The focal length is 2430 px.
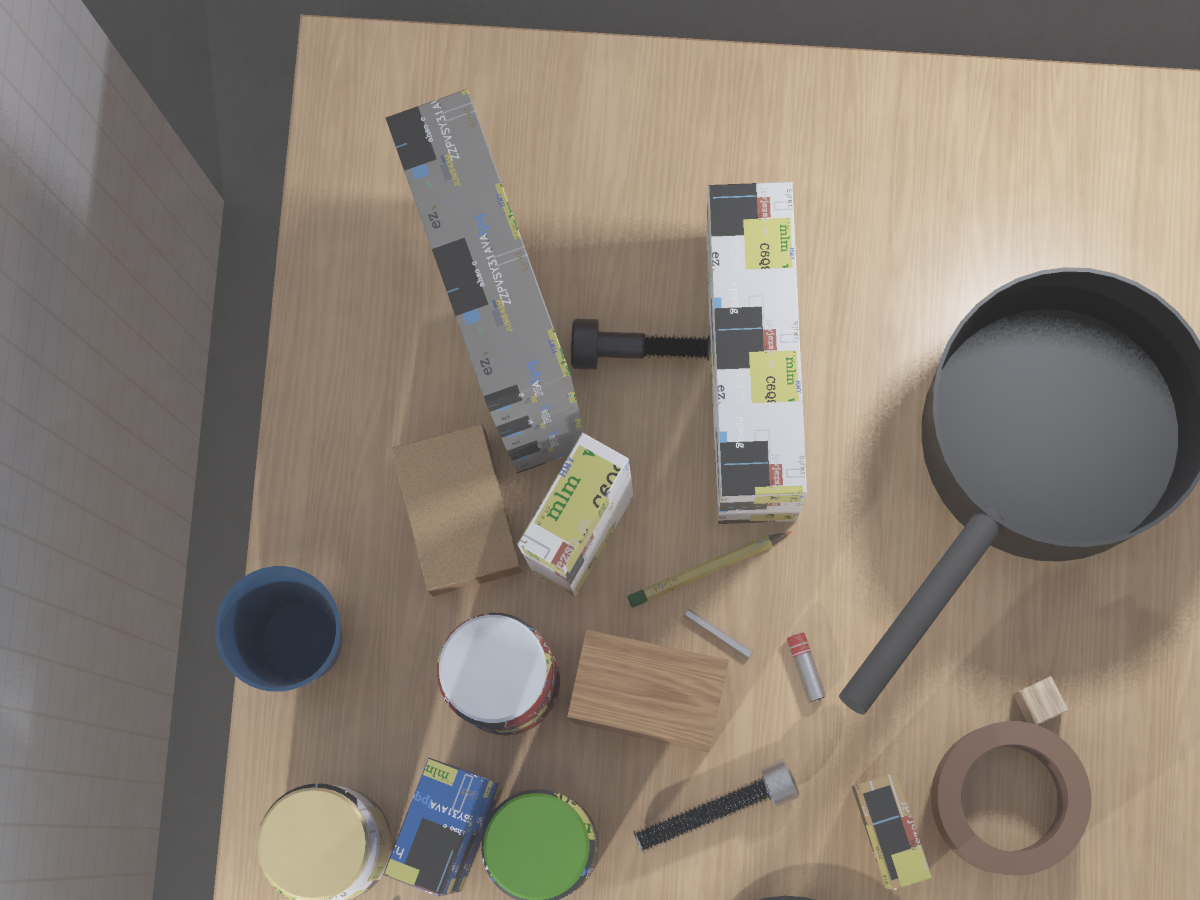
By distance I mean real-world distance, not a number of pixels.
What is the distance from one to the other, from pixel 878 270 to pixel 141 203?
2.332ft

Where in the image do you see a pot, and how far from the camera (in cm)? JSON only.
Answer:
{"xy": [1051, 434], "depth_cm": 181.5}

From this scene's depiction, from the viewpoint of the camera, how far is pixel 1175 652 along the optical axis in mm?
1790

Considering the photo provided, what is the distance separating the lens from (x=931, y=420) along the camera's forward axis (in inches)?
67.97

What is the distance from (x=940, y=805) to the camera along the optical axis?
173.1 centimetres

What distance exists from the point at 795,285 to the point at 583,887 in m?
0.467

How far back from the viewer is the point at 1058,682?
70.45 inches

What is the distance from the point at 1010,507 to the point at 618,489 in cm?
31.5

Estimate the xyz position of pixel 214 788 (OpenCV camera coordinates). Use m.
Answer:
(-0.387, 0.340, 2.436)

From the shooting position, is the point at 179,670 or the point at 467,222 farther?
the point at 179,670

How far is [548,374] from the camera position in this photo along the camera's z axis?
5.053 ft

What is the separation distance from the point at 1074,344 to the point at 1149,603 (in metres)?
0.201

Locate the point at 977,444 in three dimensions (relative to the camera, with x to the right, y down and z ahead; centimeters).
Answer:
(28.2, -0.4, 181.6)

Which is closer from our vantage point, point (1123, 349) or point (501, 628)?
point (501, 628)

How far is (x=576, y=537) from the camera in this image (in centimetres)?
163.7

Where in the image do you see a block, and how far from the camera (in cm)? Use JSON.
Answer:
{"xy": [1040, 701], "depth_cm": 175.3}

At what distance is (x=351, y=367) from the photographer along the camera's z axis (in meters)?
1.845

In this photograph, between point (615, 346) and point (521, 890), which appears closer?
point (521, 890)

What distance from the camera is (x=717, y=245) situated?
1.698 metres
